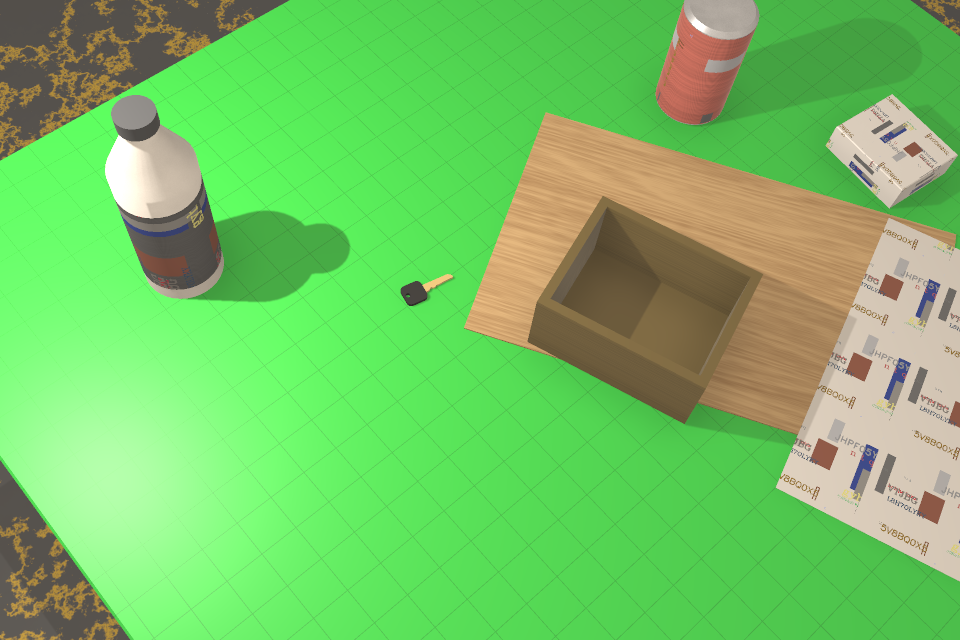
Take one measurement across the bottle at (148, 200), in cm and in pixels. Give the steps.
Physical size ≈ 6.3 cm
Edges: (120, 211), (202, 180)
Size in pixels = sqrt((202 - 120)^2 + (211 - 180)^2) = 88 px
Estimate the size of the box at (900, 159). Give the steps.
Physical size ≈ 8.9 cm
Edges: (856, 115), (926, 184)
Size in pixels = sqrt((926 - 856)^2 + (184 - 115)^2) = 98 px
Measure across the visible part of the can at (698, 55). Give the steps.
Physical size ≈ 6.2 cm
Edges: (670, 46), (738, 68)
Size in pixels = sqrt((738 - 670)^2 + (68 - 46)^2) = 71 px
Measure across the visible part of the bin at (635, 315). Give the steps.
Physical size ≈ 13.4 cm
Edges: (603, 381), (677, 232)
Size in pixels = sqrt((677 - 603)^2 + (381 - 232)^2) = 166 px
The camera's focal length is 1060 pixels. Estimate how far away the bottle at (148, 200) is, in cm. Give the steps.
Depth = focal length * physical size / size in pixels = 1060 * 6.3 / 88 = 75.9 cm
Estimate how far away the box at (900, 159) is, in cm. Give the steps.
Depth = focal length * physical size / size in pixels = 1060 * 8.9 / 98 = 96.3 cm
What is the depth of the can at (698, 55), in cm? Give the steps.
Depth = focal length * physical size / size in pixels = 1060 * 6.2 / 71 = 92.6 cm
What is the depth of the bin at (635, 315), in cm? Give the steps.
Depth = focal length * physical size / size in pixels = 1060 * 13.4 / 166 = 85.6 cm
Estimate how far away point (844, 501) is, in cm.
83.4
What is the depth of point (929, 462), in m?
0.855
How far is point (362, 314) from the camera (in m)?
0.886
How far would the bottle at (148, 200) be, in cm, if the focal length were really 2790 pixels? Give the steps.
Depth = focal length * physical size / size in pixels = 2790 * 6.3 / 88 = 199.7 cm
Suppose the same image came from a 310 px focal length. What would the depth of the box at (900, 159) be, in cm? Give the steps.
Depth = focal length * physical size / size in pixels = 310 * 8.9 / 98 = 28.2 cm
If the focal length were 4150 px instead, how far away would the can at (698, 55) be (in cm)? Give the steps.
Depth = focal length * physical size / size in pixels = 4150 * 6.2 / 71 = 362.4 cm
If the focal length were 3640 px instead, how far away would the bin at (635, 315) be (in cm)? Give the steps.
Depth = focal length * physical size / size in pixels = 3640 * 13.4 / 166 = 293.8 cm
